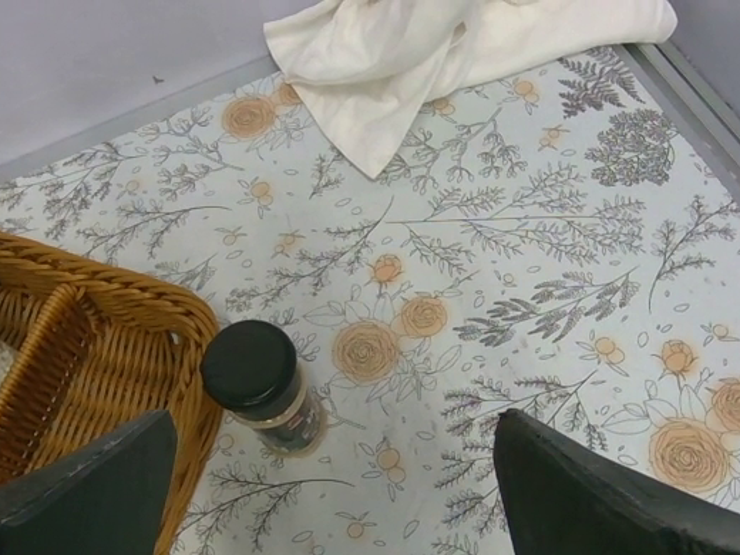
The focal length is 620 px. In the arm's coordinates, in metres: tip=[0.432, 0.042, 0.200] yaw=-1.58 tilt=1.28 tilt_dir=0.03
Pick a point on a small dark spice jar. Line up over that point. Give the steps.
Small dark spice jar: pixel (255, 380)
Spot straight below the gripper: (385, 524)
Gap right in the picture ~ -0.045 m
Gap up in the picture ~ 0.047 m
Picture right, in the arm's axes = (cos(yaw), sin(yaw)) = (cos(-1.58), sin(-1.58)) = (-0.009, -1.000)
Picture up, in the arm's axes = (-sin(yaw), cos(yaw)) = (1.000, -0.009)
Move = gap right * picture right + gap up * picture up = -0.045 * (-0.009, -1.000) + 0.047 * (1.000, -0.009) = (0.047, 0.045) m
Goal = tip + move = (0.432, 0.042) + (0.047, 0.045) = (0.479, 0.087) m
Distance to move = sqrt(0.047**2 + 0.045**2) = 0.065 m
Lined up already (within 0.02 m)? 0.065 >= 0.02, so no
